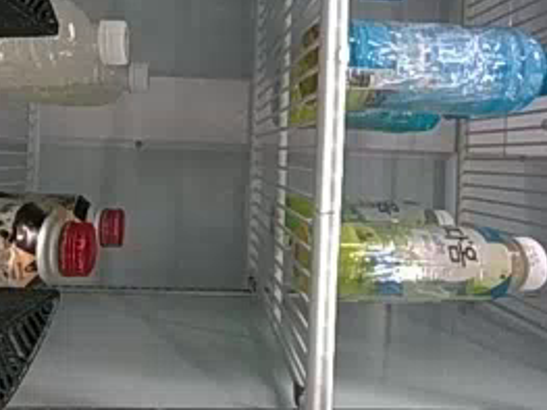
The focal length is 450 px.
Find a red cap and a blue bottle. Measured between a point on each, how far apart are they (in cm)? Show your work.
Red cap: at (80, 234), depth ≈ 30.3 cm
Blue bottle: at (450, 71), depth ≈ 30.8 cm
Offset in the image plane ≈ 27.5 cm
Depth offset = 30.8 − 30.3 = 0.5 cm
Distance = √(offset in the image plane² + depth offset²) = √(27.5² + 0.5²) = 27.5 cm
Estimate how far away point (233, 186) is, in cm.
60.3
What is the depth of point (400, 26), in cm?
31.1
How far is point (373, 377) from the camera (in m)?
0.36
